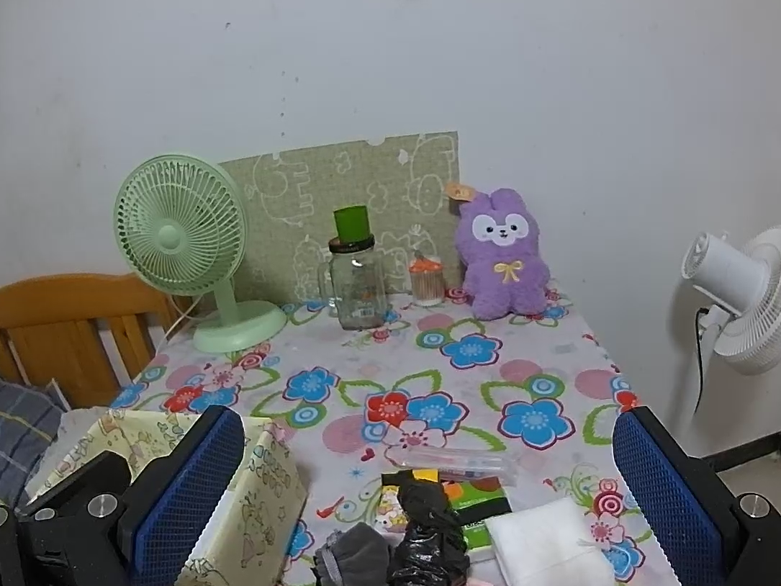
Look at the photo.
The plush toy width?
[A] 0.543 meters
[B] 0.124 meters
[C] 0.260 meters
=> [B]
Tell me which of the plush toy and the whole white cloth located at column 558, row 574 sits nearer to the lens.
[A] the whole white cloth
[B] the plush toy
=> [A]
